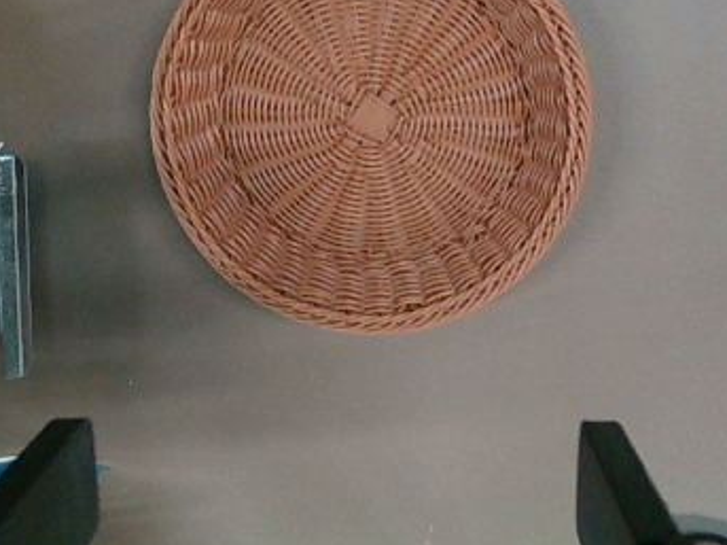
in-hand camera vertical offset from the tool axis to the reddish-brown wicker basket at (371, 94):
up: 3.5cm
the reddish-brown wicker basket z-depth:
58.0cm
